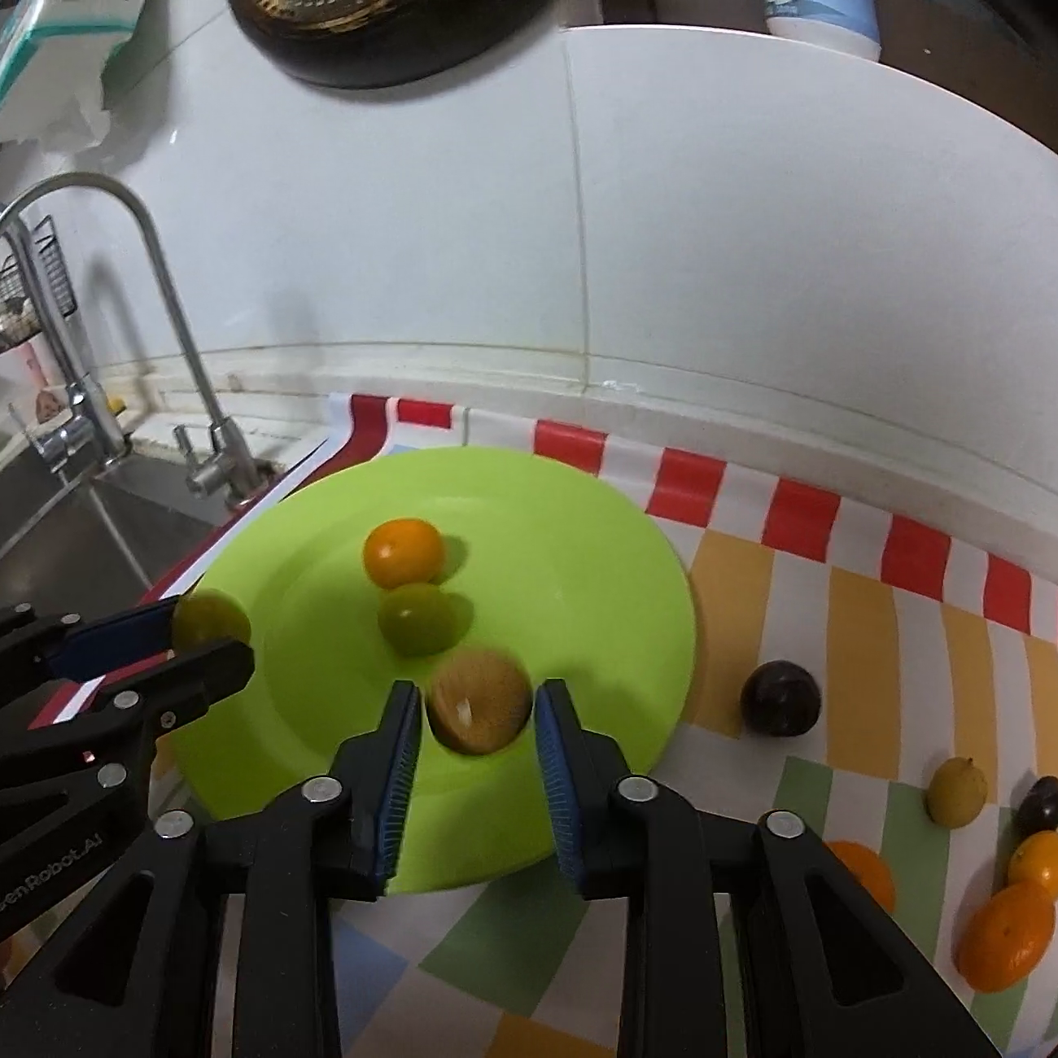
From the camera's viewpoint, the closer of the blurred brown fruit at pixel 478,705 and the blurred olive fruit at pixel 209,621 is the blurred brown fruit.
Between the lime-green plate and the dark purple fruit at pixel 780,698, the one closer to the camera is the dark purple fruit.
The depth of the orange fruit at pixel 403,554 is 20.6 cm.
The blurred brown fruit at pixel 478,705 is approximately 2.4 cm in width.
